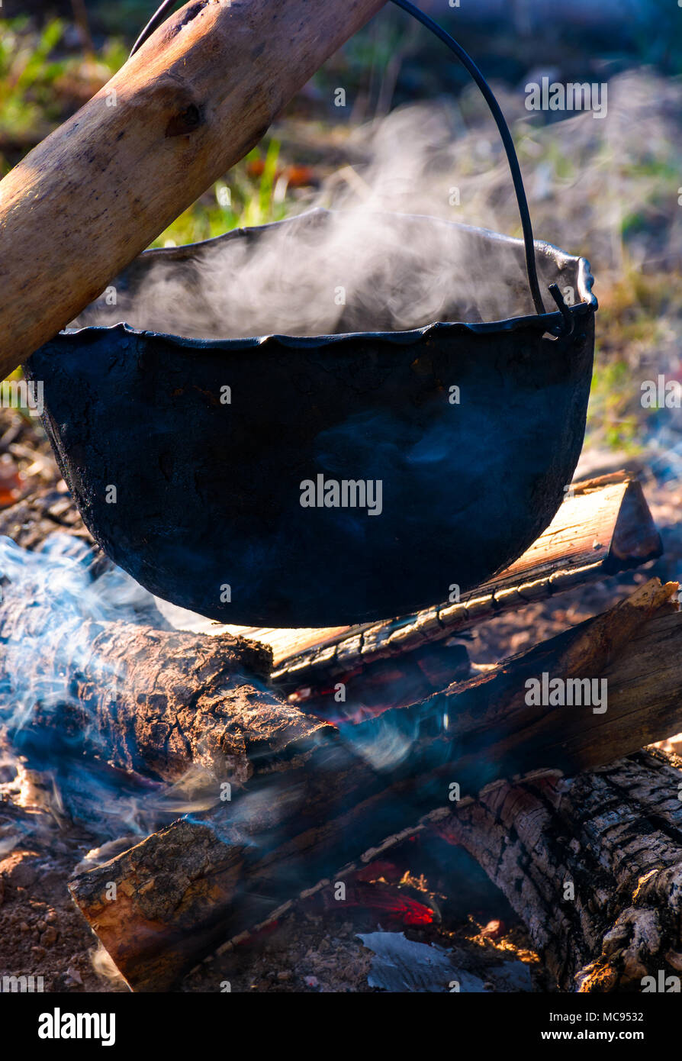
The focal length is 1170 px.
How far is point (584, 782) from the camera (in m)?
0.745
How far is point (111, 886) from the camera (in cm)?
64.3
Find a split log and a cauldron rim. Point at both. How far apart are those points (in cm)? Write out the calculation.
Split log: at (538, 574), depth: about 84.2 cm
Cauldron rim: at (390, 339), depth: about 58.8 cm
Offset in the image plane: about 17.3 cm
Depth offset = 84.2 - 58.8 = 25.4 cm
Straight-line distance = sqrt(offset in the image plane^2 + depth offset^2) = sqrt(17.3^2 + 25.4^2) = 30.7 cm
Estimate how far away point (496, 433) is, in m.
0.629
